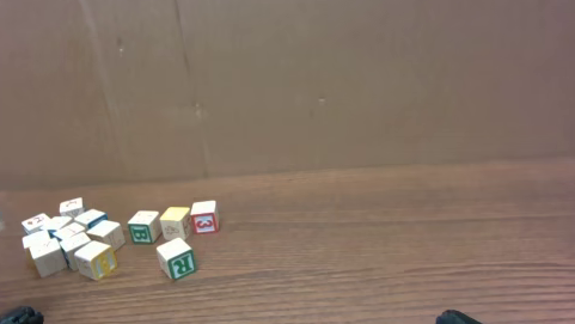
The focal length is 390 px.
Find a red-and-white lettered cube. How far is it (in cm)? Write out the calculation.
Position in the image: (205, 212)
Edges: (203, 201), (205, 232)
Size in pixels = sqrt((205 - 203)**2 + (232 - 201)**2) = 31 px
Real size ~ 3.9 cm
Distance = focal length * real size / size in pixels = 390 * 3.9 / 31 = 49.1 cm
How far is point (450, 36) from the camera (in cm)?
51.9
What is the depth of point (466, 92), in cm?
54.5
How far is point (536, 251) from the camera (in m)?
0.38
